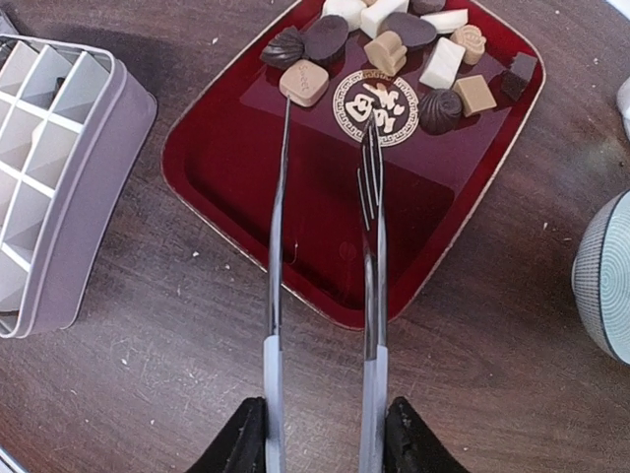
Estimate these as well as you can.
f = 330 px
Looking through the camera, the spot at pixel (x=260, y=409) is about 0.08m away.
Seen from the camera, the spot at pixel (x=335, y=101) lies at a depth of 0.20m.
A string stretched from the spot at pixel (x=569, y=391) to the spot at pixel (x=486, y=256) would measure 0.13m.
From the viewpoint of this photo, the spot at pixel (x=569, y=391) is 0.18m away.
Measured point to point, the spot at pixel (x=260, y=409) and the spot at pixel (x=335, y=101) are 0.18m apart.
